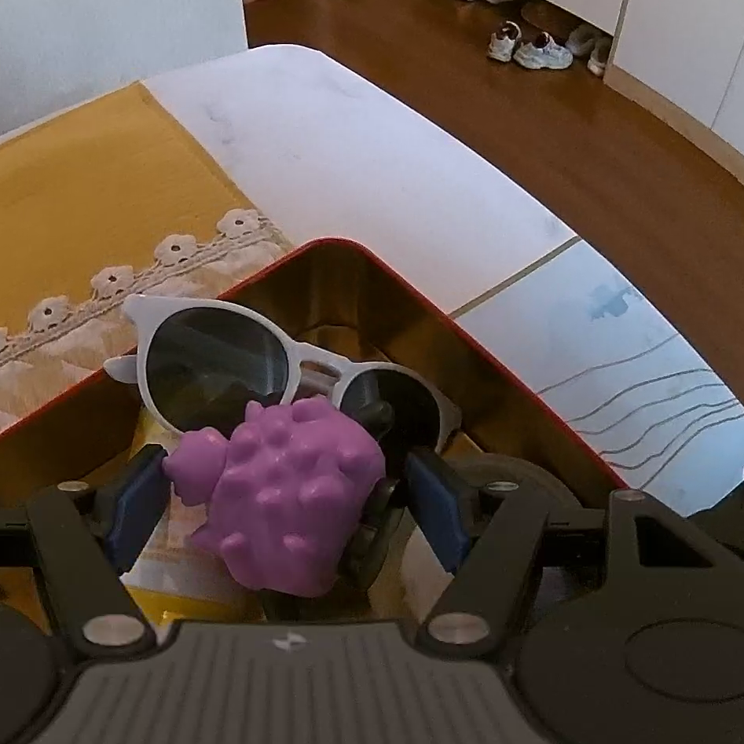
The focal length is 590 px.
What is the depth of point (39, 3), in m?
0.86
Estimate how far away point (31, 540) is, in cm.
8.3
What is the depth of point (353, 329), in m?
0.23
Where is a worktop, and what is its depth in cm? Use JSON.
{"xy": [372, 161], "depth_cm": 32.4}
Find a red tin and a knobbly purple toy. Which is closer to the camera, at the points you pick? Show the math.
Red tin: pixel (484, 363), depth ≈ 17.3 cm
Knobbly purple toy: pixel (284, 503), depth ≈ 12.4 cm
Comparison: 12.4 < 17.3
Closer to the camera: knobbly purple toy
